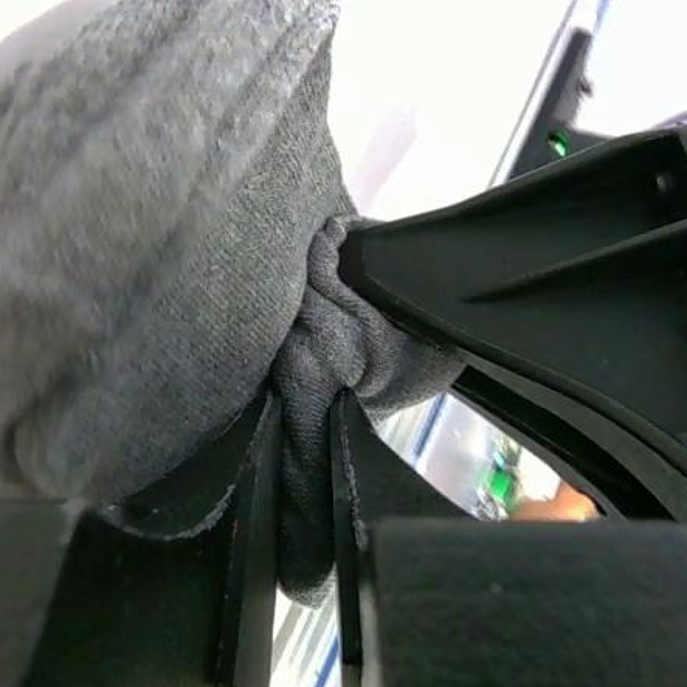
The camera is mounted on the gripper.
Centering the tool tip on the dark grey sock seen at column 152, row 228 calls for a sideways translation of 2.4 centimeters to the left.
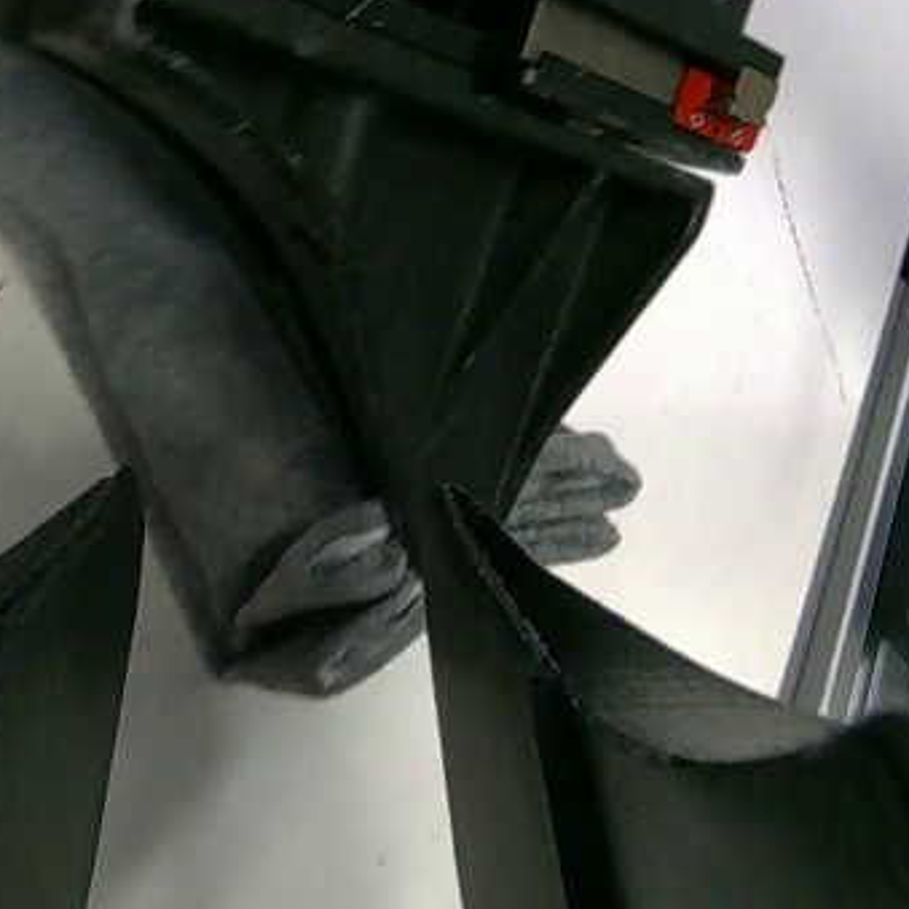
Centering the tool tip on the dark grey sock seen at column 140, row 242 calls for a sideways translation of 2.8 centimeters to the left.
